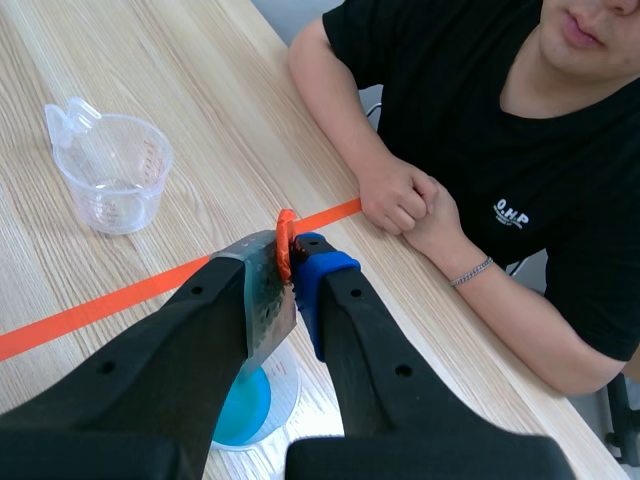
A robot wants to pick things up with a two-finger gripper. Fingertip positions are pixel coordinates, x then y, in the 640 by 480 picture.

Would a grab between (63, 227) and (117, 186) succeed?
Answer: Yes

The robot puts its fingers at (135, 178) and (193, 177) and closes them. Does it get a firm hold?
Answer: Yes

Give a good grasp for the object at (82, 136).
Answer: [[57, 220], [100, 183]]

